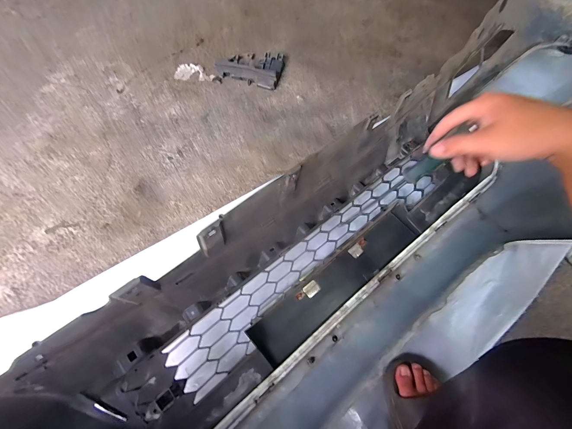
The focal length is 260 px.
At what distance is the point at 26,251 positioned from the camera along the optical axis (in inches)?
25.55

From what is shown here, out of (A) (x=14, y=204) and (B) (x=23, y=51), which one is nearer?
(A) (x=14, y=204)

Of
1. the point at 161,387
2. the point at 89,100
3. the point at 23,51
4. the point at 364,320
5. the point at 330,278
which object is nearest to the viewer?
the point at 161,387

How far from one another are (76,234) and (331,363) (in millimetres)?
703

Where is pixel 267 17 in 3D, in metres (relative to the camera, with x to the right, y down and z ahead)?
(-0.079, -0.843, 1.104)

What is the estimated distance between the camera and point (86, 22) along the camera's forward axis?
1050mm

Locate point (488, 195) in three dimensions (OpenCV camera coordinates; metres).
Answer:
(0.506, -0.048, 0.646)

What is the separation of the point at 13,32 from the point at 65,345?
1.35 meters

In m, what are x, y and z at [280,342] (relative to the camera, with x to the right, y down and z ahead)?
(-0.012, 0.273, 0.553)

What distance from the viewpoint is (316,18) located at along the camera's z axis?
110.3 cm

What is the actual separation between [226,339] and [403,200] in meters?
0.54

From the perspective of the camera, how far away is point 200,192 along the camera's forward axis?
2.408 ft

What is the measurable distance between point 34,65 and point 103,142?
1.653 feet

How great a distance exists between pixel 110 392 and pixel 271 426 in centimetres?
28.5

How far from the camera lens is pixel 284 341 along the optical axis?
55.6 centimetres

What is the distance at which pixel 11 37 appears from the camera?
1.01 m

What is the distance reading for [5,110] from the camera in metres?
0.85

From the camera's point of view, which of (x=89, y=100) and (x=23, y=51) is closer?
(x=89, y=100)

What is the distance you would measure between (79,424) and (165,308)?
205mm

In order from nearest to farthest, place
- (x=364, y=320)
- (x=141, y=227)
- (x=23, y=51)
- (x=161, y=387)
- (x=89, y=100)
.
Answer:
1. (x=161, y=387)
2. (x=364, y=320)
3. (x=141, y=227)
4. (x=89, y=100)
5. (x=23, y=51)

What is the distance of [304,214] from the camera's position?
0.61 metres

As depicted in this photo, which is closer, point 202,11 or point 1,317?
point 1,317

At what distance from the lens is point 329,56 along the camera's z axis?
996 millimetres
